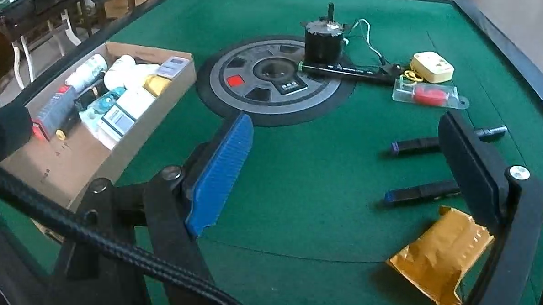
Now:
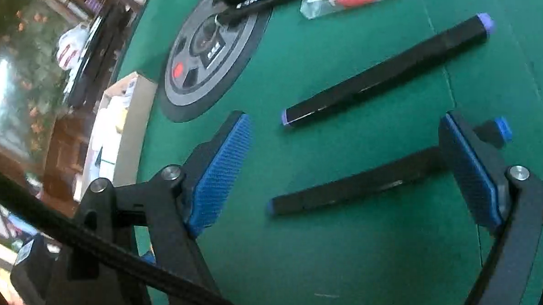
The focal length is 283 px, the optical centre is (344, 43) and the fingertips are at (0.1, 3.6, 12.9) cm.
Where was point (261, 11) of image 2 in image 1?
[345, 79]
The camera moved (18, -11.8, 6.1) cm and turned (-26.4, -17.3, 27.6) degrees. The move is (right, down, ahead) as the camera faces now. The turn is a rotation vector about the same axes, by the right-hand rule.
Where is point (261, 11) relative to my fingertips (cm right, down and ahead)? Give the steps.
In image 1: (345, 79)
Lens distortion: small
Without the rotation = (345, 79) rotated by (26.4, 17.3, -27.6) degrees = (419, -80)
Shift in x = 419 - 261 = 158 px
Pixels from centre = 419 - 344 = 75 px
Depth = (focal length * move right - pixels from centre * move ahead) / shift = (283 * 18 - 75 * 6.1) / 158 = (5094 - 457.5) / 158 = 4636.5 / 158 = 29.3 cm
Right of the camera ≈ -8.9 cm
Down from the camera ≈ -3.4 cm
Offset = (right, down, depth) - fingertips = (-8.9, -3.4, 29.3) - (0.1, 3.6, 12.9) = (-9.0, -7.0, 16.4) cm
Between the fingers? no
